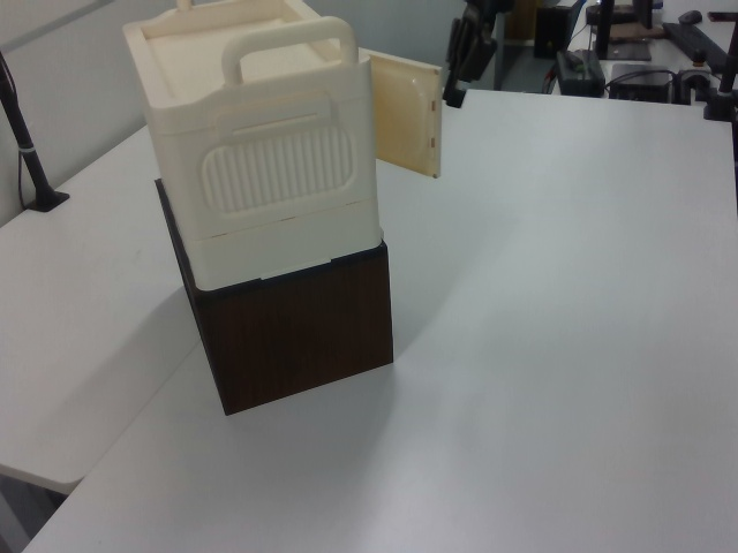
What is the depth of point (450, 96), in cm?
92.3
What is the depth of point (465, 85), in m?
0.91
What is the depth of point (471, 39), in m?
0.88
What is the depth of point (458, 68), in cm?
90.3
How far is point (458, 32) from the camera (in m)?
0.91
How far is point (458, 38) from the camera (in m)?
0.91
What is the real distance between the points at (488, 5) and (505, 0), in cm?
2.3
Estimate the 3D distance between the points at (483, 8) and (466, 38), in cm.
4.4
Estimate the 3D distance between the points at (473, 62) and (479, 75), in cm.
2.2
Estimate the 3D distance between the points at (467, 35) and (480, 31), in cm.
2.4
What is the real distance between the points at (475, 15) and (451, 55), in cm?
8.0
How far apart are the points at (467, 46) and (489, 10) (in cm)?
5.2
